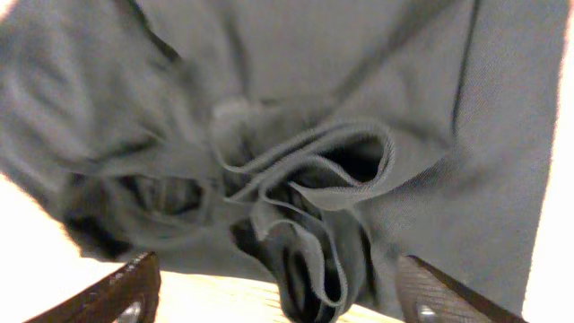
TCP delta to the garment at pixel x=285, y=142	Right by 0.0 cm / up by 0.6 cm / forward by 9.7 cm
